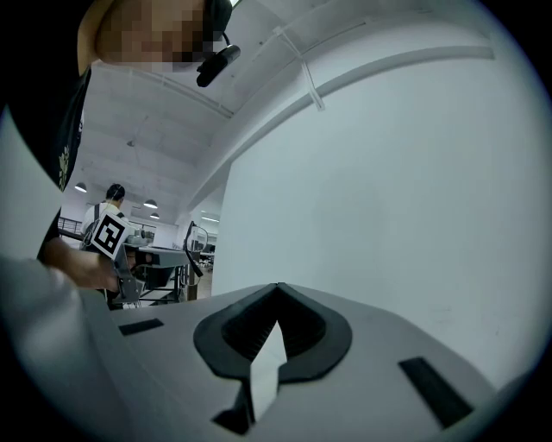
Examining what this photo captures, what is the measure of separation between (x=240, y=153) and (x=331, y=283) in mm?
1283

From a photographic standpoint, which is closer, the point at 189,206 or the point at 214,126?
the point at 214,126

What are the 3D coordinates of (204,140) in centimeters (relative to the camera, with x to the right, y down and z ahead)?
(-176.5, -191.2, 264.9)

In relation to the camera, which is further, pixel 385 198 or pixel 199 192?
pixel 199 192

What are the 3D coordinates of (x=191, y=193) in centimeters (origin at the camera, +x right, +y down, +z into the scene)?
(-211.2, -61.5, 285.2)

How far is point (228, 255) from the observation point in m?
0.91

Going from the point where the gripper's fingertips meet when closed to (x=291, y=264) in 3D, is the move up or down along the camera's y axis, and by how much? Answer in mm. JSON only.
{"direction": "down", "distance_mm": 136}

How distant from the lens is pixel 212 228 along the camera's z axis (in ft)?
15.81

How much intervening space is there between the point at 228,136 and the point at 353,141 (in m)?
1.93

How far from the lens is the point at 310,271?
0.45 meters

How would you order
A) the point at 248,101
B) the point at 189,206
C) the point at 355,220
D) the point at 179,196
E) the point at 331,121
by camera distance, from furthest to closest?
the point at 179,196, the point at 189,206, the point at 248,101, the point at 331,121, the point at 355,220

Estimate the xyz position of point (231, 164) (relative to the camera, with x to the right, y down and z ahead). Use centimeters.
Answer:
(-49.3, -58.6, 130.1)

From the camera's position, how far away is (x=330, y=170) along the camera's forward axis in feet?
1.57

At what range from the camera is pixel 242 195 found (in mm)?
946

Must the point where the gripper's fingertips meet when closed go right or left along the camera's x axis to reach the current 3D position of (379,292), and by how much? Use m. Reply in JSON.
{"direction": "right", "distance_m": 0.292}

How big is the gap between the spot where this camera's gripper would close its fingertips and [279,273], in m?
0.48

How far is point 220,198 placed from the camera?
4.16 m

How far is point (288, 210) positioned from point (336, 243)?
0.877 ft

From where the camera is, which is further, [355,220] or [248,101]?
[248,101]

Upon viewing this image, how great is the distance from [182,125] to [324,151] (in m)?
3.33

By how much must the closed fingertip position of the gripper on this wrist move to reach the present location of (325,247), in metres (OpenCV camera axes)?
(0.176, 0.047, 0.325)

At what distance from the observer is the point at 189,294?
175.2 centimetres

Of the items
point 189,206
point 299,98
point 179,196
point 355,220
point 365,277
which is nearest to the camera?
point 365,277

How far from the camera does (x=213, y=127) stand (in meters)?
2.30

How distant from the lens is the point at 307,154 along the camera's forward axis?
1.915ft

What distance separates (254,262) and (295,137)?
2.433 feet

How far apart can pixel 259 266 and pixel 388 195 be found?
2.064 ft
